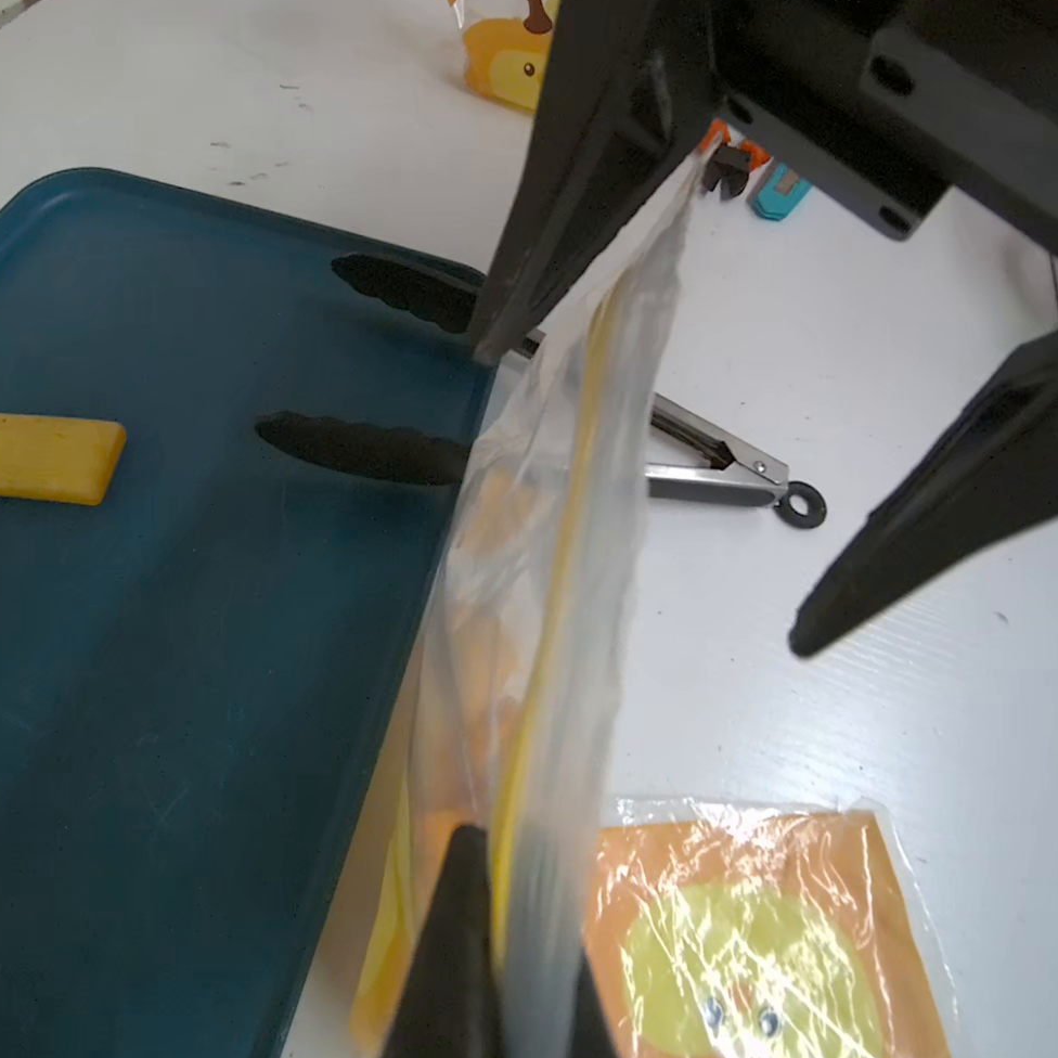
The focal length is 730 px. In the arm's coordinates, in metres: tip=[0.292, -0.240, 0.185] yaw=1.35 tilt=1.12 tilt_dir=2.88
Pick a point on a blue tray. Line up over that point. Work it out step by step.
Blue tray: pixel (140, 760)
Where the gripper would land: (461, 963)
Error right in the image ≈ -0.112 m
Error up in the image ≈ 0.054 m
Image right, in the arm's axes = (cos(yaw), sin(yaw)) = (cos(1.35), sin(1.35)) = (0.219, 0.976)
Image up, in the arm's axes = (-sin(yaw), cos(yaw)) = (-0.976, 0.219)
Move = error right · image right + error up · image up = -0.112 · (0.219, 0.976) + 0.054 · (-0.976, 0.219) = (-0.077, -0.097) m
Target = tip + move = (0.292, -0.240) + (-0.077, -0.097) = (0.215, -0.337) m
Length of the move = √((-0.077)² + (-0.097)²) = 0.124 m
Lined up before the move (within 0.02 m)? 0.124 ≥ 0.02, so no
